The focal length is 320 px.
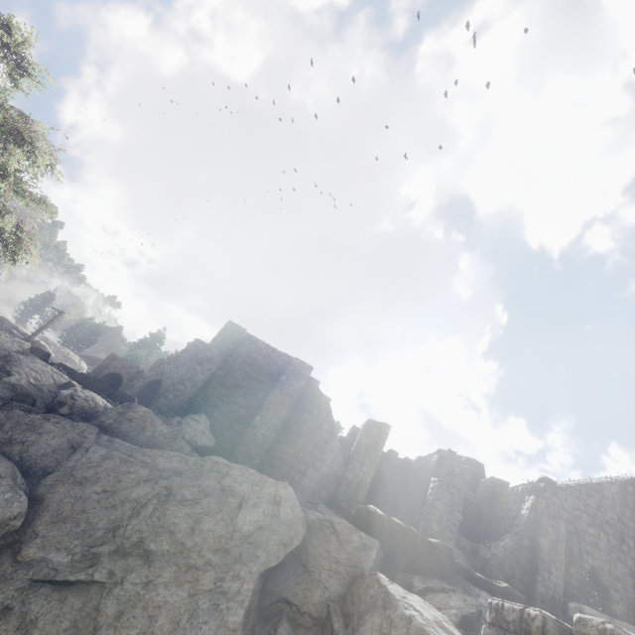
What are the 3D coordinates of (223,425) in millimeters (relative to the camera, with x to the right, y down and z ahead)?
(-4836, 5552, 16375)

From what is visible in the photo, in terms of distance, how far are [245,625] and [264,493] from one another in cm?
347

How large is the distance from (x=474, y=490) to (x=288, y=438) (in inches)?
664

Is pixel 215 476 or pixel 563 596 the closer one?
pixel 215 476

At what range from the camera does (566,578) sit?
50.5 ft

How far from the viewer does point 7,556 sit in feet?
27.3

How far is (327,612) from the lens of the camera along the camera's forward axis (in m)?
8.75

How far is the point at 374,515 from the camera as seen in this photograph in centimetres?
1212

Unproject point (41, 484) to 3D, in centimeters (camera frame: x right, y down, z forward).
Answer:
(-872, 528, 1002)

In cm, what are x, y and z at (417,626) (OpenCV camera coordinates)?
(223, 691, 710)

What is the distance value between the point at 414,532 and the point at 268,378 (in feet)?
33.0

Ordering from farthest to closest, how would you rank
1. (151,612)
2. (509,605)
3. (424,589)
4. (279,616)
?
(424,589) → (279,616) → (151,612) → (509,605)

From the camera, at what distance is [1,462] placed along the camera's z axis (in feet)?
33.8

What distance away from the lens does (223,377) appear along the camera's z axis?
58.4 feet

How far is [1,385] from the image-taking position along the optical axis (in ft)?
46.4

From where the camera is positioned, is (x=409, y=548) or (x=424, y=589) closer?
(x=424, y=589)

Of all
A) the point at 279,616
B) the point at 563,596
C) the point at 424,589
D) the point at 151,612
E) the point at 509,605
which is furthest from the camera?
the point at 563,596

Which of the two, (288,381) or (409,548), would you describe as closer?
(409,548)

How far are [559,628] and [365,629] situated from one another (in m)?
5.62

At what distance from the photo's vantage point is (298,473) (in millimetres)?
15844

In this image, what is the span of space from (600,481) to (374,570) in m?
16.5

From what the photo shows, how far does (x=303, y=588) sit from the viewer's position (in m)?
9.25

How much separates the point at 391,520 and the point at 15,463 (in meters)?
13.3
